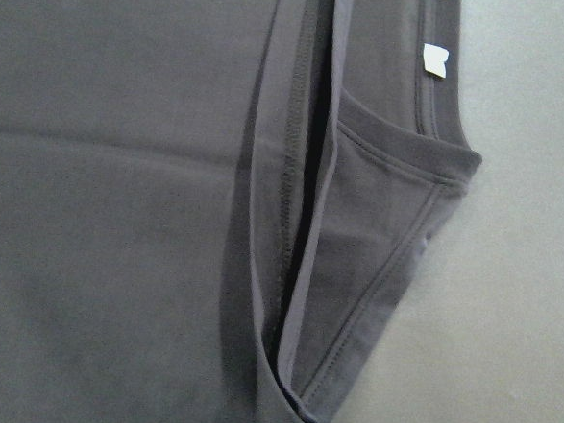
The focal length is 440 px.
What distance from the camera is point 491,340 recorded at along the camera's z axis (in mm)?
192

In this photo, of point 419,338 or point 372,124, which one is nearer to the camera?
point 419,338

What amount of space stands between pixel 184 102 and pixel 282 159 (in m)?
0.054

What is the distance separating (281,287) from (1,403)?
110 mm

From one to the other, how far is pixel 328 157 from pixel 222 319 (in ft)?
0.291

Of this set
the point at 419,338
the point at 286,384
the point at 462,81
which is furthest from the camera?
the point at 462,81

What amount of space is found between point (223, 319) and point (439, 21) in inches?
8.00

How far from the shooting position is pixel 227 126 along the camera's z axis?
21.0 cm

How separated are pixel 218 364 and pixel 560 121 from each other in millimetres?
218

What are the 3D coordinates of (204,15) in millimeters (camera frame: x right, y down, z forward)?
(-40, -102, 231)

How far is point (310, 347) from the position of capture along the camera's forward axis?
0.180 metres

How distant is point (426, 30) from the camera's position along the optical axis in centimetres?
25.0

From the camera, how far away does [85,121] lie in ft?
0.658

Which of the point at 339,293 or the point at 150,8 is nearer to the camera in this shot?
the point at 339,293

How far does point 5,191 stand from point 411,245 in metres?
0.177

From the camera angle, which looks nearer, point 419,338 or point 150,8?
point 419,338

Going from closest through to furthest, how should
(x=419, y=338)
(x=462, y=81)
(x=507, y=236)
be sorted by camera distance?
1. (x=419, y=338)
2. (x=507, y=236)
3. (x=462, y=81)

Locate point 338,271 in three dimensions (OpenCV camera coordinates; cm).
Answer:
(2.5, 2.6, 19.3)

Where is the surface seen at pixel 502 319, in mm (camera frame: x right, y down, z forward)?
(97, 48, 196)

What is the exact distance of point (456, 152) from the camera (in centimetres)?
22.3

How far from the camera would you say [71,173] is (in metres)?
0.191

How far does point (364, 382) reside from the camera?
7.01 inches

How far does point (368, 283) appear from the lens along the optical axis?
193 millimetres
